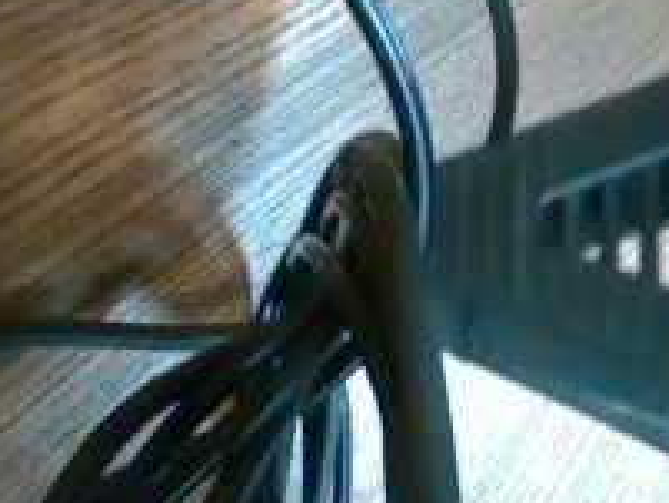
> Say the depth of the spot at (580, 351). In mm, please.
It's roughly 127 mm from the lens.
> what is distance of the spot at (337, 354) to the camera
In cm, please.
The spot at (337, 354) sits about 12.9 cm away.
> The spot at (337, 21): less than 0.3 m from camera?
Yep
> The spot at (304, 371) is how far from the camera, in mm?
The camera is 130 mm from the spot at (304, 371).
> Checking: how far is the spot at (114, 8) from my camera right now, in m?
Approximately 0.173 m.
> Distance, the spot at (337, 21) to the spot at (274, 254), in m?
Close to 0.049 m.
